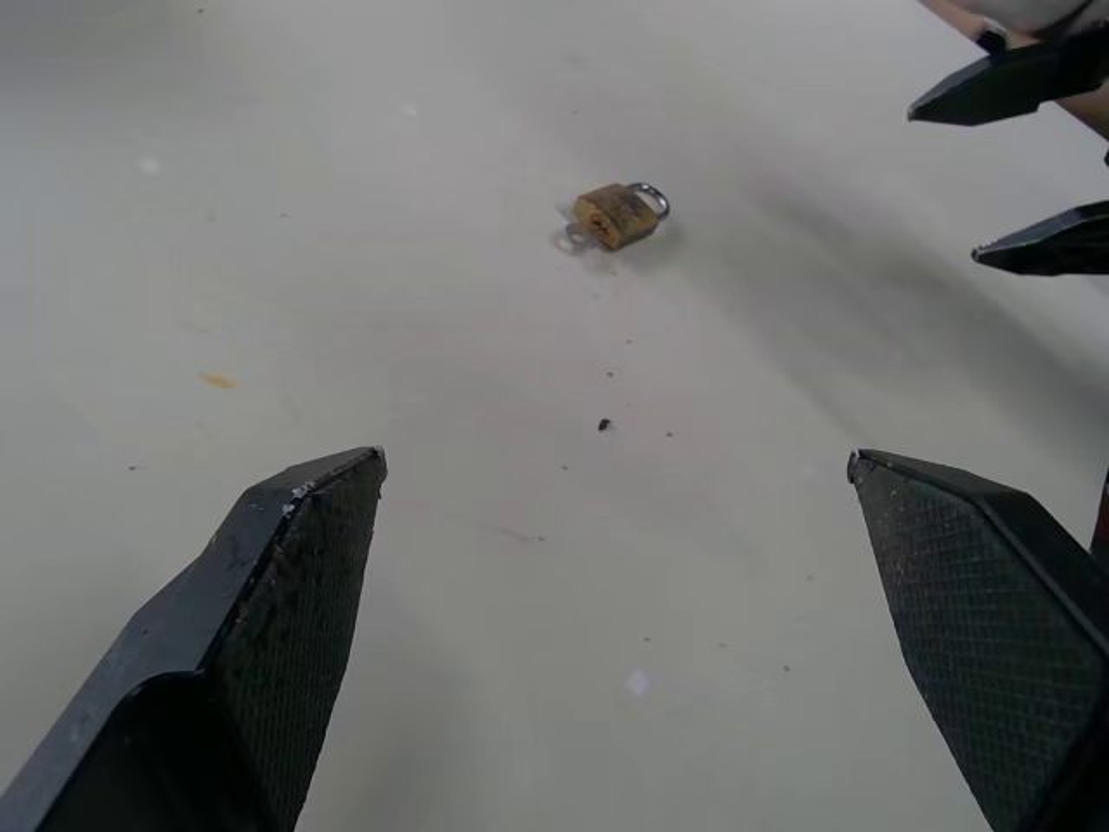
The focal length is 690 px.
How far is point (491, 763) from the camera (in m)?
0.106
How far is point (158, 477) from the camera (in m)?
0.122
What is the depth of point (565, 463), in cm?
16.0
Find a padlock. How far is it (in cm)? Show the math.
Pixel: (614, 217)
Opposite edges: (603, 185), (627, 245)
Apparent span = sqrt((627 - 603)**2 + (245 - 185)**2) = 65 px
Real span ~ 2.2 cm
Depth = focal length * real span / apparent span = 690 * 2.2 / 65 = 23.4 cm
